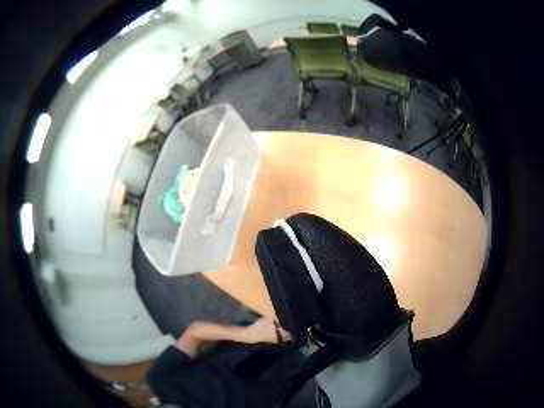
Prompt: How far is the point at column 276, row 99 from where the picture was taken?
Response: Around 1.21 metres

Prompt: what depth is the point at column 218, row 84 at
Response: Around 1.91 metres

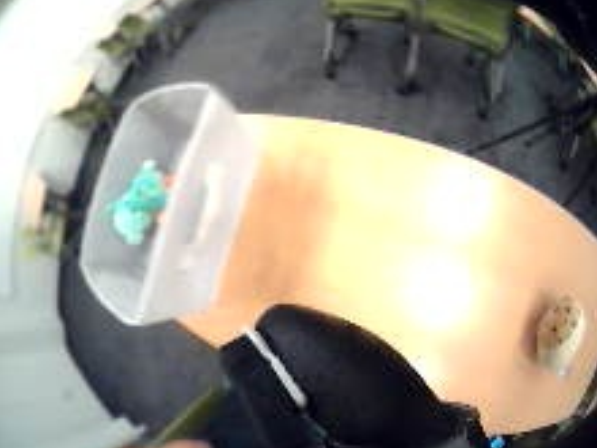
Prompt: How far is the point at column 237, row 74 from where the picture was taken?
Response: Around 1.18 metres

Prompt: what depth is the point at column 348, row 188 at
Response: Around 0.33 metres

